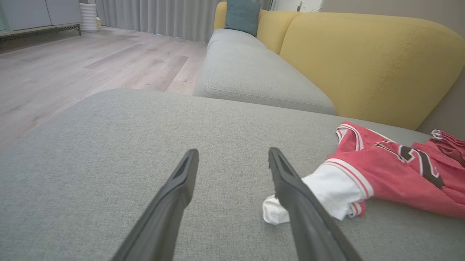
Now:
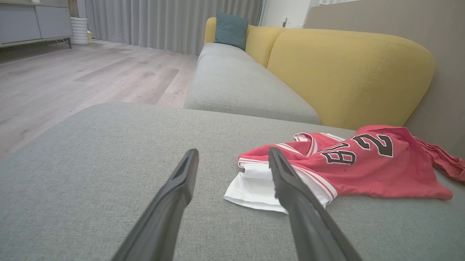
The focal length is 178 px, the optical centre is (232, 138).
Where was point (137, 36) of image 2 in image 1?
[146, 22]
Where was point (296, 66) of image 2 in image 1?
[312, 53]
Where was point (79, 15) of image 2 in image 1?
[88, 1]
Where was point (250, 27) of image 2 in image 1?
[262, 11]
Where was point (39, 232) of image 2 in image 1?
[40, 225]
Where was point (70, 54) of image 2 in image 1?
[80, 41]
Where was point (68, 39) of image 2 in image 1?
[78, 26]
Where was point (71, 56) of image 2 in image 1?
[81, 43]
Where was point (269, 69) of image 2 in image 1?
[281, 56]
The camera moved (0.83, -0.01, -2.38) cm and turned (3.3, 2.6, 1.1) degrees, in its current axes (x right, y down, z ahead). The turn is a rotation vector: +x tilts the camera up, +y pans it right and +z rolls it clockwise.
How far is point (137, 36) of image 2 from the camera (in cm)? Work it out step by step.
Same point in image 1: (146, 22)
Lens distortion: small
With the camera's turn undone = (146, 22) rotated by (-3.3, -2.6, -1.1) degrees = (137, 35)
Shift in y = 35 - 36 = -1 px, too small to triangulate
Estimated depth ≈ 325.4 cm
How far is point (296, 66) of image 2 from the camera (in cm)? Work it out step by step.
Same point in image 1: (312, 53)
Lens distortion: small
With the camera's turn undone = (312, 53) rotated by (-3.3, -2.6, -1.1) degrees = (299, 65)
Shift in x = 299 - 296 = 3 px, too small to triangulate
Estimated depth ≈ 107.7 cm
